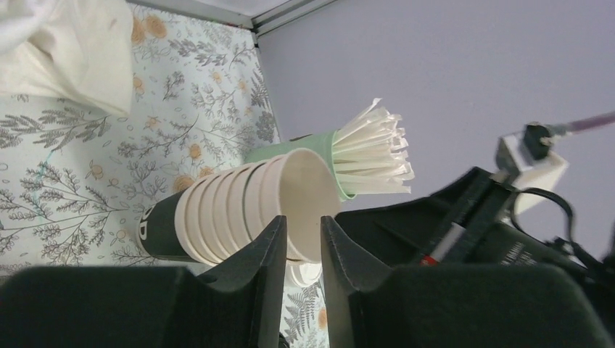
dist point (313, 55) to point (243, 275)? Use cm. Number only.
59.6
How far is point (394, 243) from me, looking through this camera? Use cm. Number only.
23.6
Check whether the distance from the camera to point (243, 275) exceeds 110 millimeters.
No.
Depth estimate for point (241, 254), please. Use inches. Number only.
3.6
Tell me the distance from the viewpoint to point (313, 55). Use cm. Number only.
61.0
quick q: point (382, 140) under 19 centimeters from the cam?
No.
